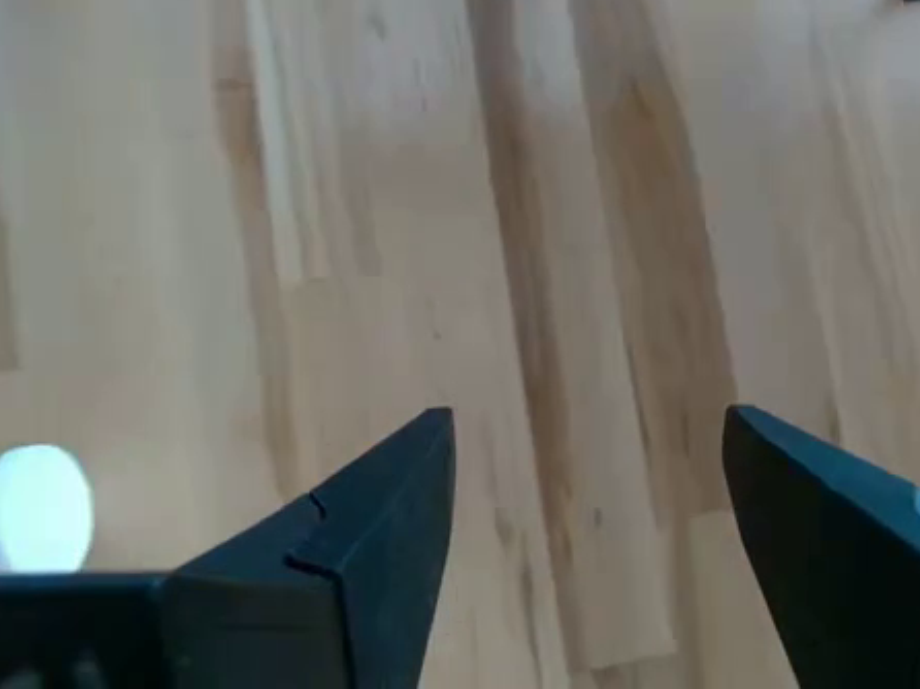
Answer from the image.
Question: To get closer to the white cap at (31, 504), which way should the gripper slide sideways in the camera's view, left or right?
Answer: Left

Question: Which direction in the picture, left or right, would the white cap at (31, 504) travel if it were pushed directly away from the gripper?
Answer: Left

